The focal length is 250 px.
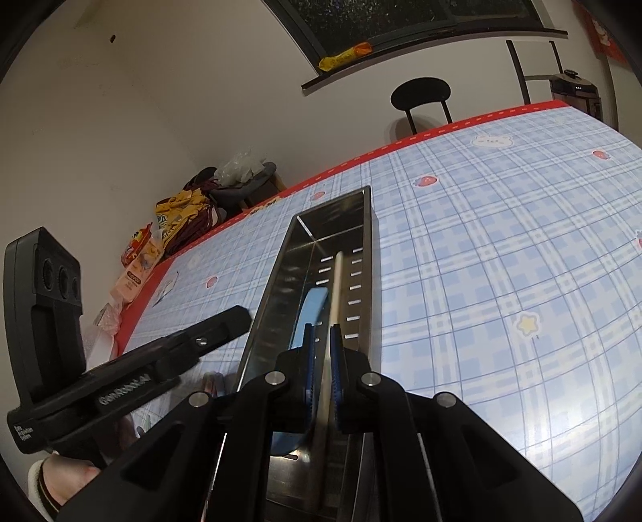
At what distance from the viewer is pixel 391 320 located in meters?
0.17

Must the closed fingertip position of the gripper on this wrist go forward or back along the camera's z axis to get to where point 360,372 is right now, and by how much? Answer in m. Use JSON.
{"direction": "back", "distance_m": 0.042}

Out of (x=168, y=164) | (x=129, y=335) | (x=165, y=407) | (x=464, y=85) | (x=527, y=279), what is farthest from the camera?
(x=168, y=164)

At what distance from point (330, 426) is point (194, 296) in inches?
13.37

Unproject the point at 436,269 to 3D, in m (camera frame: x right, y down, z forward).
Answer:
(0.092, 0.002, 0.180)

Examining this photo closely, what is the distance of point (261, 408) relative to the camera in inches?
2.55

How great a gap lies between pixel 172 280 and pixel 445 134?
2.089 feet

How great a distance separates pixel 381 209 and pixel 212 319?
21.7 centimetres

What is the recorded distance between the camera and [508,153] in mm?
218

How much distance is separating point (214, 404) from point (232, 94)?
1.30 metres

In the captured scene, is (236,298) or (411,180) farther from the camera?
(236,298)

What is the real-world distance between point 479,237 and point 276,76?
3.735 feet

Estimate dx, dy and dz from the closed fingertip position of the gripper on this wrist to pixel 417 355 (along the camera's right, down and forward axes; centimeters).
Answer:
(6.2, 2.0, 1.4)

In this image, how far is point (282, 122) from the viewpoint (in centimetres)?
102.3

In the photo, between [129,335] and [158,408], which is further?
[129,335]

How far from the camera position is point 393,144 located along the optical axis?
39.3 centimetres

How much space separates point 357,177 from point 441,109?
34.68 inches

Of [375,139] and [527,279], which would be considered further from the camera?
[375,139]

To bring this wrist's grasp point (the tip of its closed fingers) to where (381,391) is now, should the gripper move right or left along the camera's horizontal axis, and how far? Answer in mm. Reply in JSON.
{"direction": "right", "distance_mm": 20}

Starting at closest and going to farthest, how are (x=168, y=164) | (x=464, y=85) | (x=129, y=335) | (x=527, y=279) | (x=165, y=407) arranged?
1. (x=527, y=279)
2. (x=165, y=407)
3. (x=129, y=335)
4. (x=464, y=85)
5. (x=168, y=164)

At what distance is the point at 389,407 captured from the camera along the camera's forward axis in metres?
0.07

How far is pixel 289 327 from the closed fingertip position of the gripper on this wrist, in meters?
0.09

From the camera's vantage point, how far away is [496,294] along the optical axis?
0.14 m

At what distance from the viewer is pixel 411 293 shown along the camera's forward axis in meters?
0.18

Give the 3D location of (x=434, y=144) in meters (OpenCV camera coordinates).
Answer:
(0.179, -0.190, 0.320)

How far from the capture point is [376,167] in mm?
360

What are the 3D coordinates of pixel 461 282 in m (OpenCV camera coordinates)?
(0.104, 0.011, 0.159)
